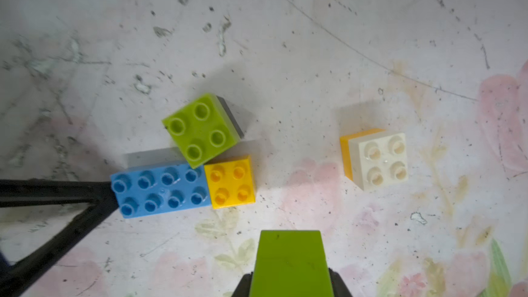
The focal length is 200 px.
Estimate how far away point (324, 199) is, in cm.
17.9
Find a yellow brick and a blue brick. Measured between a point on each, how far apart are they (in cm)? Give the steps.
Yellow brick: at (229, 175), depth ≈ 14.3 cm
Blue brick: at (154, 189), depth ≈ 14.3 cm
Gap across the image ≈ 5.3 cm
Depth gap = 14.3 − 14.3 = 0.0 cm
Straight-line distance = √(gap across the image² + depth gap²) = √(5.3² + 0.0²) = 5.3 cm
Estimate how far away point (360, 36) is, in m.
0.153
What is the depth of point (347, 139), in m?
0.152
